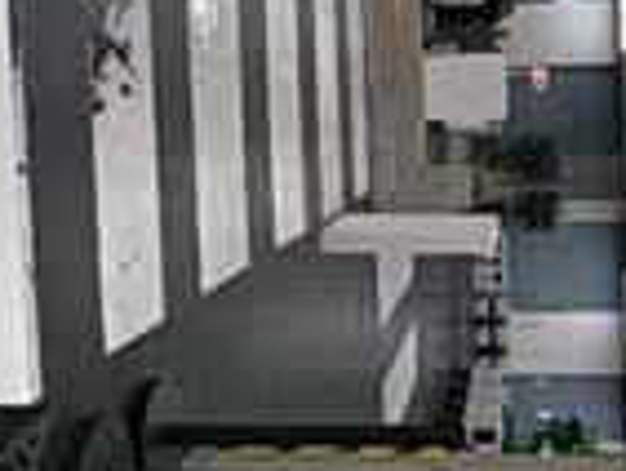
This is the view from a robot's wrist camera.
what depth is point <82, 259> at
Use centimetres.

241.0cm or so.

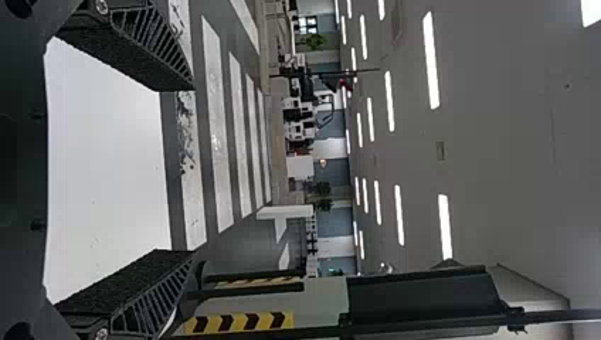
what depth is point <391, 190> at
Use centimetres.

697.2cm or so.

